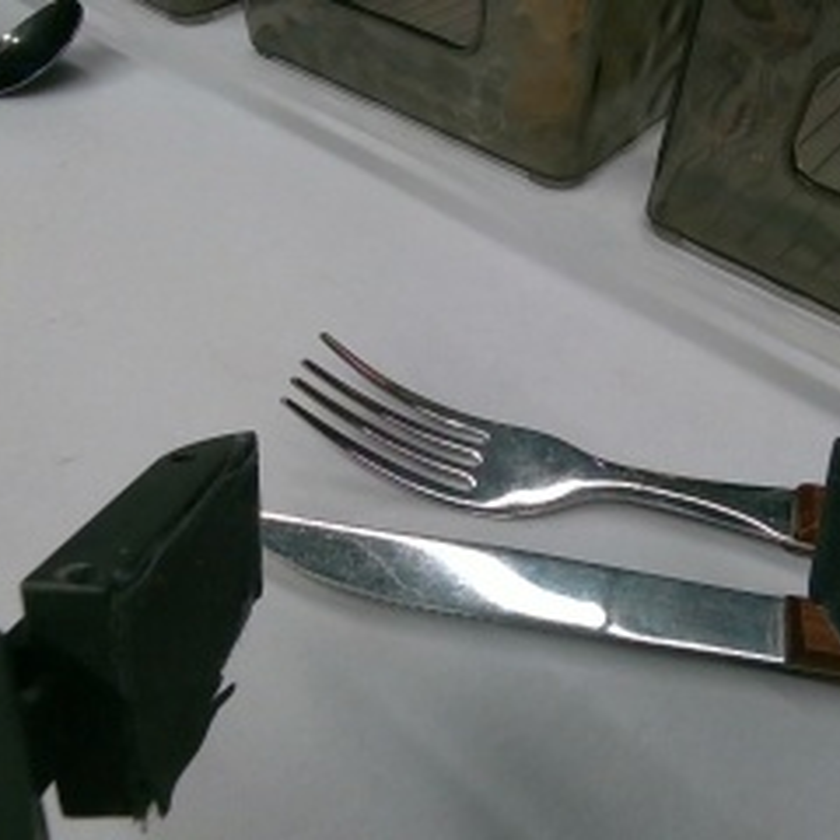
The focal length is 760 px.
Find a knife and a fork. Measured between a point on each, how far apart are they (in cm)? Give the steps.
Knife: at (460, 579), depth ≈ 14.6 cm
Fork: at (484, 463), depth ≈ 16.4 cm
Offset in the image plane ≈ 2.2 cm
Depth offset = 16.4 - 14.6 = 1.8 cm
Straight-line distance = √(offset in the image plane² + depth offset²) = √(2.2² + 1.8²) = 2.8 cm
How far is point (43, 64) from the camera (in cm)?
26.2
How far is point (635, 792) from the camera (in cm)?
12.3
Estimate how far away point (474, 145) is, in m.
0.240
